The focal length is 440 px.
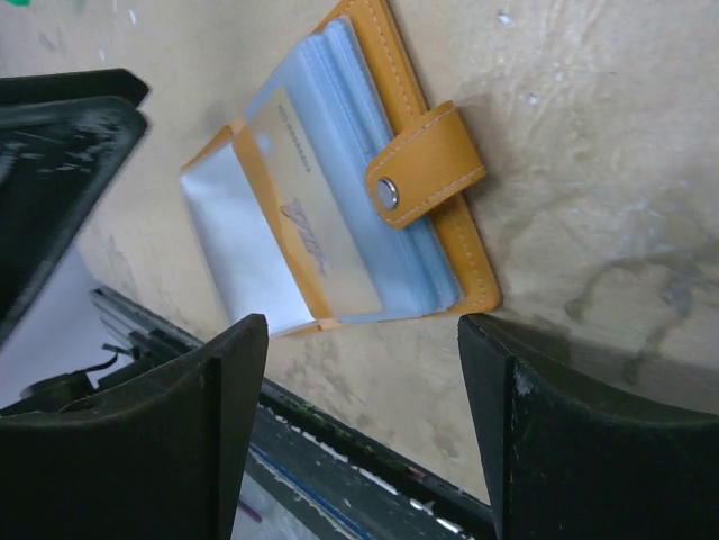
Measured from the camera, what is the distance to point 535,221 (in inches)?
4.69

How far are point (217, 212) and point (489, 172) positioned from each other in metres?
0.144

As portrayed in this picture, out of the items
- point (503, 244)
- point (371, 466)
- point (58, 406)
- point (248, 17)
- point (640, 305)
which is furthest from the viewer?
point (58, 406)

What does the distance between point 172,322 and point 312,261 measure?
1.010 feet

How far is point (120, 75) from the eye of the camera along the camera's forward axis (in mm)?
175

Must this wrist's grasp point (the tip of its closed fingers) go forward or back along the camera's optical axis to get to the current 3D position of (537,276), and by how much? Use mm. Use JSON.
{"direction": "back", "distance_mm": 24}

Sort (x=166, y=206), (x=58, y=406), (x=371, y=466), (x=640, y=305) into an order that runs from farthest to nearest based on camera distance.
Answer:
1. (x=58, y=406)
2. (x=166, y=206)
3. (x=371, y=466)
4. (x=640, y=305)

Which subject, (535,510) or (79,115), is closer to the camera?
(535,510)

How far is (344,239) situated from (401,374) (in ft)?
0.226

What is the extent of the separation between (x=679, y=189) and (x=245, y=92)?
166 millimetres

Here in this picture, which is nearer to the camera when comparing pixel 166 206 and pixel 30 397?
pixel 166 206

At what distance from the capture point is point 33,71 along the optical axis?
431 millimetres

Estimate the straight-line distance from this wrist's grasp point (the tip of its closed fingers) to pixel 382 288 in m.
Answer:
0.014

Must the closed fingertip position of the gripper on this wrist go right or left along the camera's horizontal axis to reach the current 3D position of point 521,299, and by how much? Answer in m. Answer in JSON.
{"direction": "right", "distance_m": 0.048}

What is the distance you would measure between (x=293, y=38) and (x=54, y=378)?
43.4 centimetres

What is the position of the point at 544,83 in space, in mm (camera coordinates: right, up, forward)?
(42, 45, 104)

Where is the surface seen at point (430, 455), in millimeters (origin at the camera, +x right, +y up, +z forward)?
(29, -82, 201)

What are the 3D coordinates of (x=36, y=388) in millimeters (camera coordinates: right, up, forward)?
(-314, -107, 414)

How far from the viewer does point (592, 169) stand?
0.104 meters

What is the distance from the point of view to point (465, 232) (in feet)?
0.432

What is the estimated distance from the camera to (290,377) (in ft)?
0.913

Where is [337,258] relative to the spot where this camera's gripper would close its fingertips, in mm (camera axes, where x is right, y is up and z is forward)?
(-10, 22, 16)

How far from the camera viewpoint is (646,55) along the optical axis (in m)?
0.088

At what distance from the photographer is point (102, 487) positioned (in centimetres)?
6.0

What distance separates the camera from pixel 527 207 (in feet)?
0.391

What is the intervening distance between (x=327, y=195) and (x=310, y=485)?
245mm

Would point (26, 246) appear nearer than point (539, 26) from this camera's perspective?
No
